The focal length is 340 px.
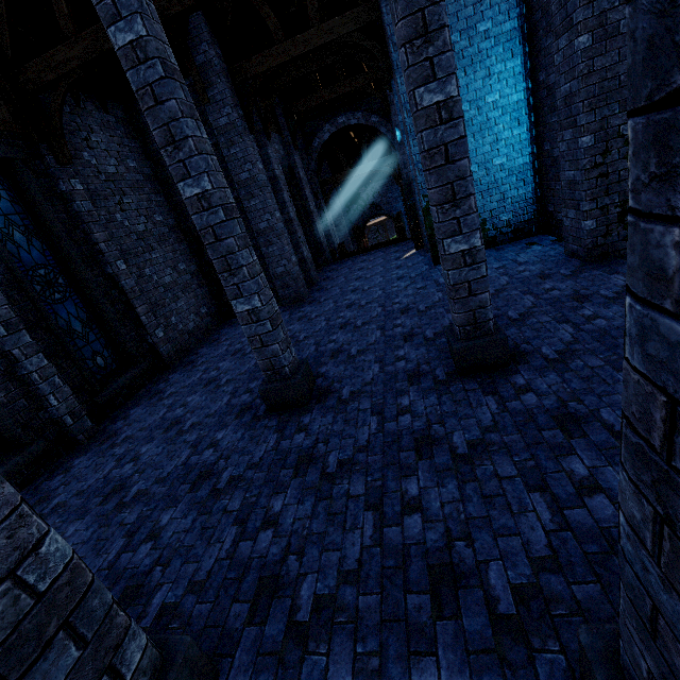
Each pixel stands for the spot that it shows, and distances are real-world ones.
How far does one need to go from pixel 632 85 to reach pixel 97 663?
313 centimetres

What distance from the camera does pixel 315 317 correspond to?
9703 millimetres

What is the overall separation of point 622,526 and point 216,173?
5040 millimetres

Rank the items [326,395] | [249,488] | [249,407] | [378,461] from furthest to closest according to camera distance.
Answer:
[249,407], [326,395], [249,488], [378,461]

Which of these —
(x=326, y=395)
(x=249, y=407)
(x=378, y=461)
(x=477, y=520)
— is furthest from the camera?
(x=249, y=407)

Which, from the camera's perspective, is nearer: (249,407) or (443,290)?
(249,407)

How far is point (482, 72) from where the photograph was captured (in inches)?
347

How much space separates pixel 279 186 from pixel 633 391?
12.8 m

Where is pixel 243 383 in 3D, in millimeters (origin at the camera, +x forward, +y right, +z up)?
(7055, -1995, -893)

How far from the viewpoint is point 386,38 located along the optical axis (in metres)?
8.91

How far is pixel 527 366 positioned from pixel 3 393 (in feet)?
27.9

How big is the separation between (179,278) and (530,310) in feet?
32.1

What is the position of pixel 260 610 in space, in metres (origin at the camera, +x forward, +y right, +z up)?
(2.79, -0.65, -2.22)

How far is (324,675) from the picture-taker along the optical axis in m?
2.28

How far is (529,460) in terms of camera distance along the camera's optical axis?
3.29 metres

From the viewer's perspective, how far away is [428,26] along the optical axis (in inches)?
134

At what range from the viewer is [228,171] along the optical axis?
1058 cm

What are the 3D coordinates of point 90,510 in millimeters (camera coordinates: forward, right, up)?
(4723, -3461, -2369)

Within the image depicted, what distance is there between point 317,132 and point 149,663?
20.0 m

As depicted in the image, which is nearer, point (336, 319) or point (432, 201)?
point (432, 201)

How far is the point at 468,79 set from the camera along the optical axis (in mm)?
8914

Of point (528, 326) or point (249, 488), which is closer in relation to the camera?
point (249, 488)

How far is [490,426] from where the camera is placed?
385 cm
